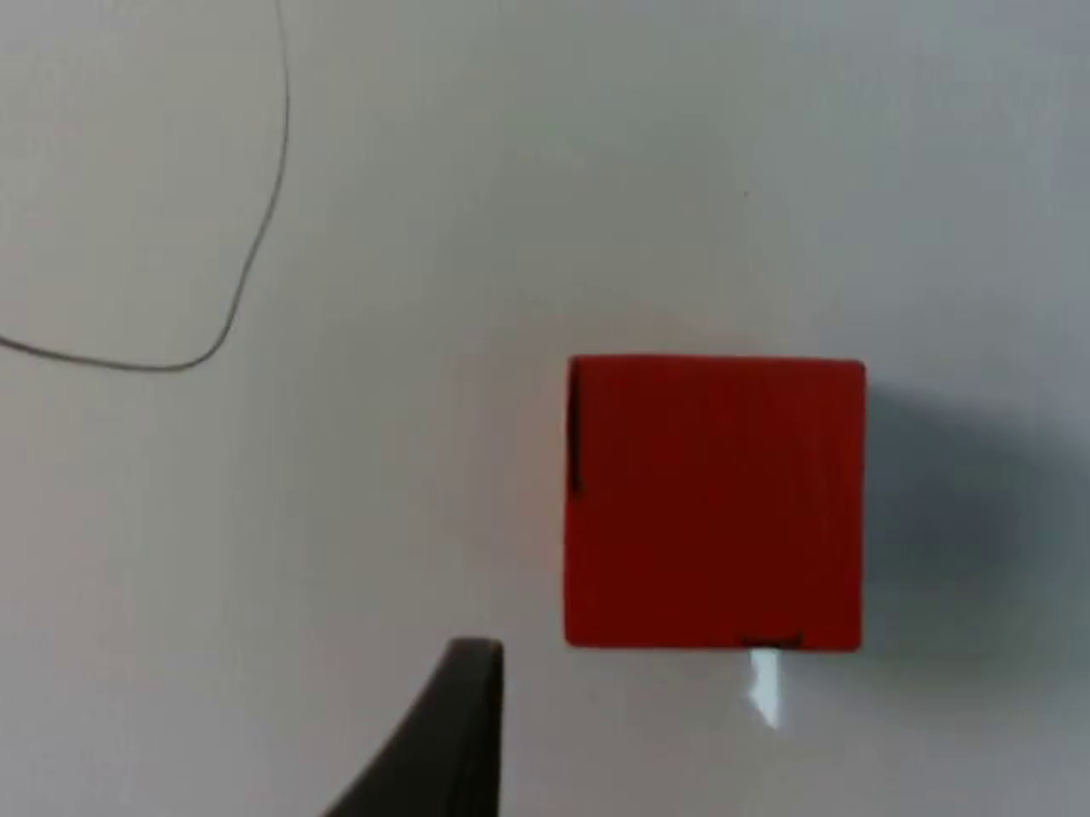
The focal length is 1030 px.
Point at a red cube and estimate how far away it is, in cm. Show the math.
Pixel: (712, 519)
Opposite edges: (567, 500), (860, 505)
Span in the image = sqrt((860 - 567)**2 + (505 - 500)**2) = 293 px
Real span ~ 4.8 cm
Distance = focal length * real span / span in the image = 1030 * 4.8 / 293 = 16.9 cm
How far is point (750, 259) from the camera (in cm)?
22.4
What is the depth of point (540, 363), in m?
0.226
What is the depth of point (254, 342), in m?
0.230
